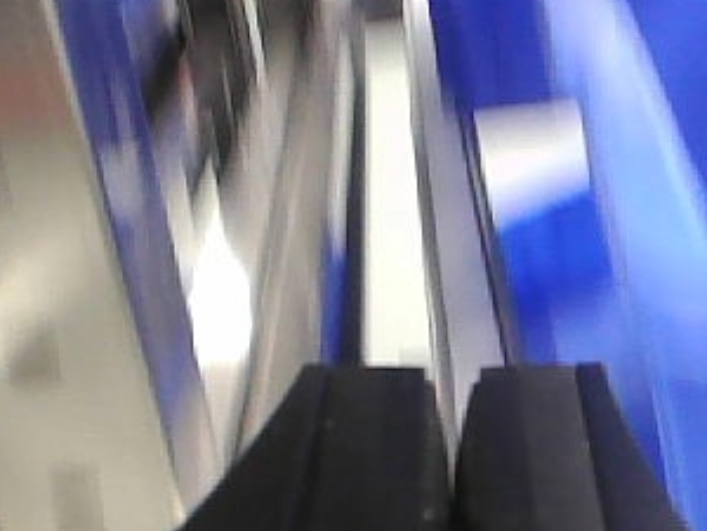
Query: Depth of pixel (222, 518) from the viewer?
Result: 3.5 inches
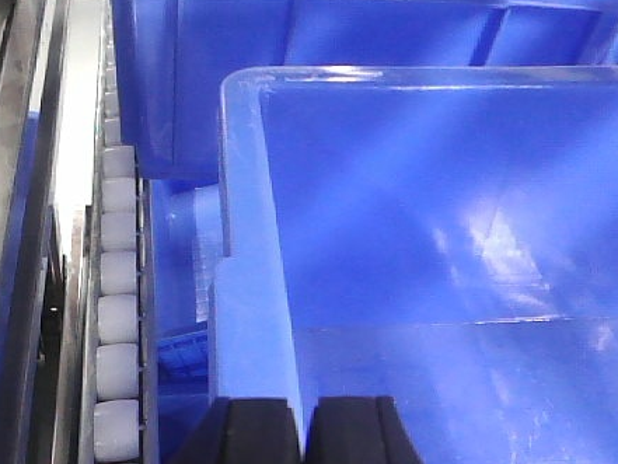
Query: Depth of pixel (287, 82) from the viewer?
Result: 12.1 inches
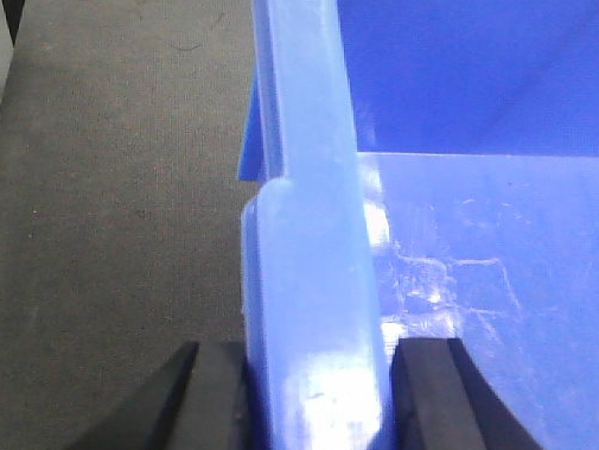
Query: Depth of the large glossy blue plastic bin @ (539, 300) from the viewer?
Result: 12.3 inches
